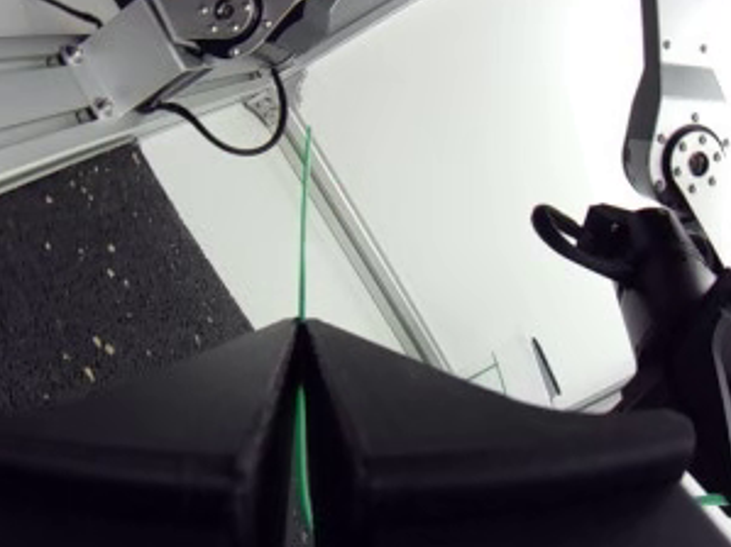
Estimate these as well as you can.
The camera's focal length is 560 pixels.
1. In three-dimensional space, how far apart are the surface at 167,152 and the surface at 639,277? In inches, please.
14.3 inches
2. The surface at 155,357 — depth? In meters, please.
0.298 meters
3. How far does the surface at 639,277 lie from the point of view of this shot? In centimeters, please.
27.3 centimeters
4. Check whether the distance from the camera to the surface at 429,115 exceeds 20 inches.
Yes
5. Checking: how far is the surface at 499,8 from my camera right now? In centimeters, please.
66.0 centimeters
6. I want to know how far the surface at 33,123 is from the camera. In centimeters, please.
24.2 centimeters
